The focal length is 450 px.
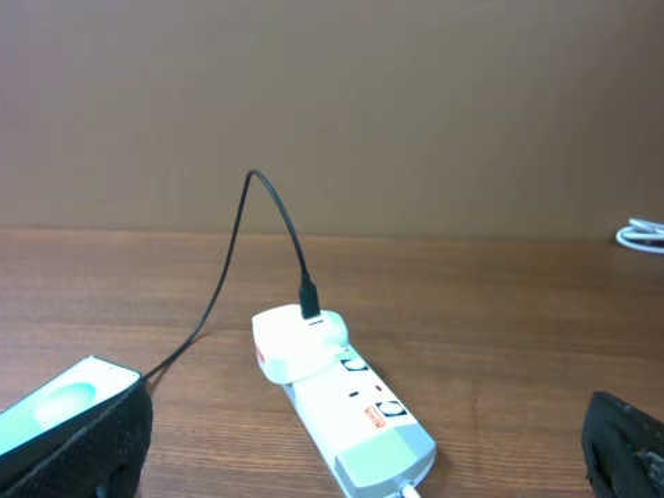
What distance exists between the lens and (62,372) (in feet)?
1.325

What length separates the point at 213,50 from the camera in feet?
1.858

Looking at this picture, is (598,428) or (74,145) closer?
(598,428)

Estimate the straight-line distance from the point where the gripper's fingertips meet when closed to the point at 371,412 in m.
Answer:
0.228

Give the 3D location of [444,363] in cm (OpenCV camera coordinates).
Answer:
(10.0, 10.0, 38.8)

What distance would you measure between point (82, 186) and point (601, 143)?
0.718m

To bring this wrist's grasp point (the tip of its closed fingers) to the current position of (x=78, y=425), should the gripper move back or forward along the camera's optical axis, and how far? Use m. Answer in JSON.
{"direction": "back", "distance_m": 0.018}

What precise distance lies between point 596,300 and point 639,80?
27.7cm

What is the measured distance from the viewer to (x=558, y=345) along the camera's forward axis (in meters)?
0.401

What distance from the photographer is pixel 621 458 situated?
77mm

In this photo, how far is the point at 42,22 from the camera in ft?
1.905

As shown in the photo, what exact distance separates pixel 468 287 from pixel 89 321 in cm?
40.4

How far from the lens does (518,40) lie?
511 mm

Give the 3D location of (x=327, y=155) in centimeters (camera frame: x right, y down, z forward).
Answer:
(-0.5, -12.6, 60.6)

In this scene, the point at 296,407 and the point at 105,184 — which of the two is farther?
the point at 105,184

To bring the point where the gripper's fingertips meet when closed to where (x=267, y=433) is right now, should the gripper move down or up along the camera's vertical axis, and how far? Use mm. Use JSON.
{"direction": "down", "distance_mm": 99}

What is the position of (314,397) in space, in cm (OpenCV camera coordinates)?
(-1.2, 10.7, 32.7)

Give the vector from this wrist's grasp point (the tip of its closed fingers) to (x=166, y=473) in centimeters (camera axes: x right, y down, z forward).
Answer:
(-11.6, 11.4, 20.9)

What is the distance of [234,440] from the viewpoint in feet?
1.070

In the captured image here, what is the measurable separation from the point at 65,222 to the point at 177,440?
1.667 ft

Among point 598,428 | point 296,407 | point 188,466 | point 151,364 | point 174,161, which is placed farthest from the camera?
point 174,161

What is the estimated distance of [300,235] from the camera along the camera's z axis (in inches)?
25.69

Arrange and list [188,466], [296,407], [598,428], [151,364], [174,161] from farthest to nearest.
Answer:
[174,161], [151,364], [296,407], [188,466], [598,428]

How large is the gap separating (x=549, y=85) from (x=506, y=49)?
7.0 cm

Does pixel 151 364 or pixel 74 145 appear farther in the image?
pixel 74 145

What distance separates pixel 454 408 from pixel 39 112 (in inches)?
25.56

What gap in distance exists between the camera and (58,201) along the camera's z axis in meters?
0.692
